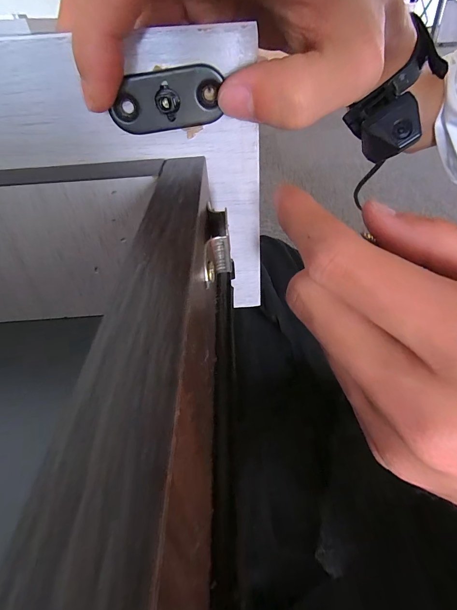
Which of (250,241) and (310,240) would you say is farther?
(250,241)

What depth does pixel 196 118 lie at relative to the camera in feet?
0.33

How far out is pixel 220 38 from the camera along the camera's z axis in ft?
0.28

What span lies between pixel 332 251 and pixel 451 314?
3.1 cm

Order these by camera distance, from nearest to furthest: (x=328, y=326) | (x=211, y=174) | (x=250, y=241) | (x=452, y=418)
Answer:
(x=452, y=418), (x=328, y=326), (x=211, y=174), (x=250, y=241)

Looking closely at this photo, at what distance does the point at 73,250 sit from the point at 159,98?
70 mm

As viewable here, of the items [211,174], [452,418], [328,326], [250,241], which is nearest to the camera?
[452,418]

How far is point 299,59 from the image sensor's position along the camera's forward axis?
0.265 feet

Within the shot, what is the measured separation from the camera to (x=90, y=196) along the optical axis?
0.357ft

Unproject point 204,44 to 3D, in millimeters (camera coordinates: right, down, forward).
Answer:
(-8, -85, 86)

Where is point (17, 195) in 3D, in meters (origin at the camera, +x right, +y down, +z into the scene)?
(-0.078, -0.041, 0.108)

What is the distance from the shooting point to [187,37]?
8.4 cm

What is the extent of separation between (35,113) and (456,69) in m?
0.33

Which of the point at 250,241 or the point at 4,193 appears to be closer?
the point at 4,193

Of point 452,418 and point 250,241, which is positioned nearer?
point 452,418

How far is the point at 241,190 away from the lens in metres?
0.12

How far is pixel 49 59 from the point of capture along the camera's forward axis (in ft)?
0.29

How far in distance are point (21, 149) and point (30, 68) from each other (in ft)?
0.10

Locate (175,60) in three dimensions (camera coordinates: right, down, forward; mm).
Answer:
(-18, -83, 89)

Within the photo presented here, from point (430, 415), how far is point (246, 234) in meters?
0.10

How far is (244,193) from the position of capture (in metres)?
0.13

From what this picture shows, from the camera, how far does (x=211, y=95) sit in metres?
0.10

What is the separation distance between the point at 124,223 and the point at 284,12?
0.310ft
